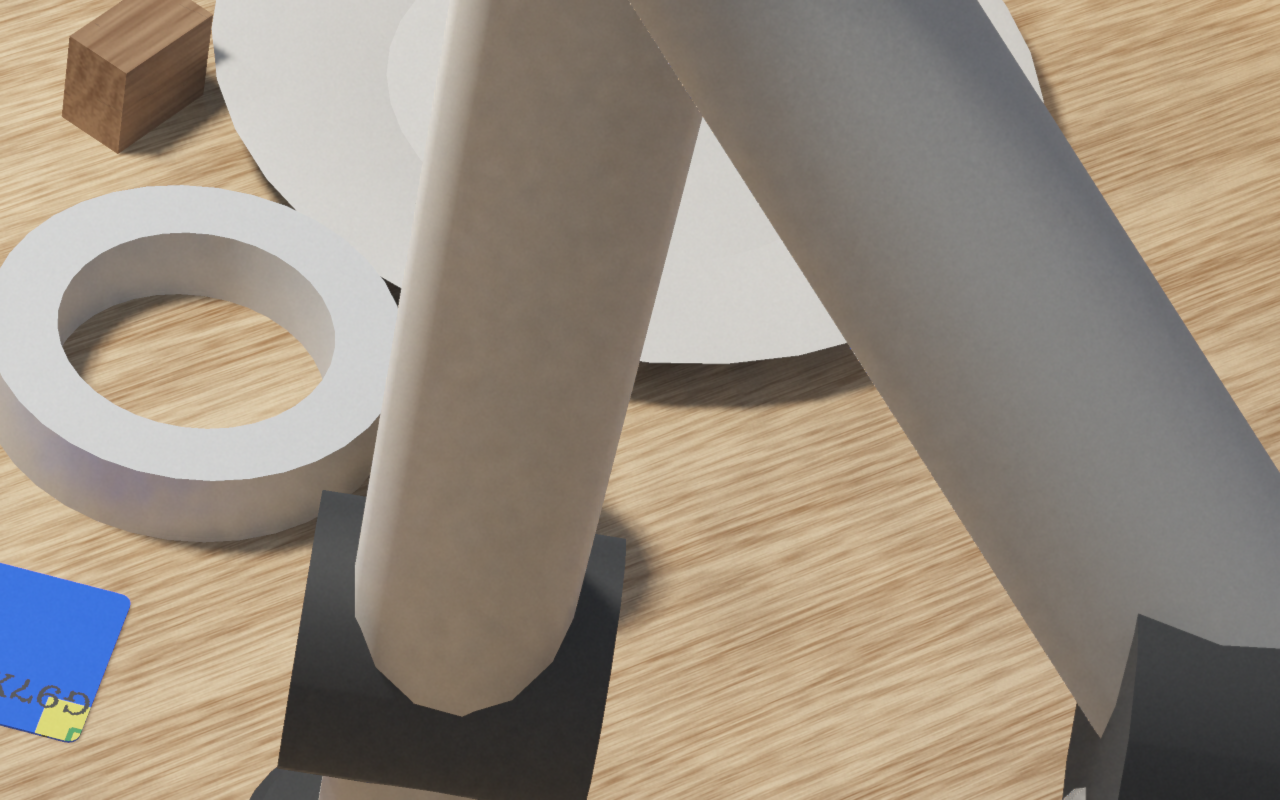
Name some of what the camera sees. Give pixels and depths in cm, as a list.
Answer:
- block (135, 68): 146.1 cm

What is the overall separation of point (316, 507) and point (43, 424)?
0.08m

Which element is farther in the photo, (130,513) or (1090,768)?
(130,513)

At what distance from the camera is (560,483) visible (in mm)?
1087

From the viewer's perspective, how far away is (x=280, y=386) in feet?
4.67

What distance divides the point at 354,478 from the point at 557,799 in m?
0.21

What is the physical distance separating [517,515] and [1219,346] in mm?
445

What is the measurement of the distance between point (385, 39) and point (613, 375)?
1.596ft

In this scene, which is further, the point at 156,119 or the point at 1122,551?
the point at 156,119

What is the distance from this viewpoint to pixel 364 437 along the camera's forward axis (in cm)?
138.6

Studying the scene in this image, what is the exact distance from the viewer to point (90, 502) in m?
1.37

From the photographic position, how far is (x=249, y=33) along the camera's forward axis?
4.934 ft

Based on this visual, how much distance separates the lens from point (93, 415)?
137.2 cm

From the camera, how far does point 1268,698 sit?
33.84 inches

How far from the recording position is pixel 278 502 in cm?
137.6

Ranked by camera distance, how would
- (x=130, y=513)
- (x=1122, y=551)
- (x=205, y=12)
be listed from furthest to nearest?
(x=205, y=12) > (x=130, y=513) > (x=1122, y=551)

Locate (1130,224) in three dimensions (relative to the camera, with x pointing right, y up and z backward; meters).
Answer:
(0.146, 0.052, -1.525)

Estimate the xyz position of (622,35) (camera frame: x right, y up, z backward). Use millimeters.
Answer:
(-3, 66, -926)
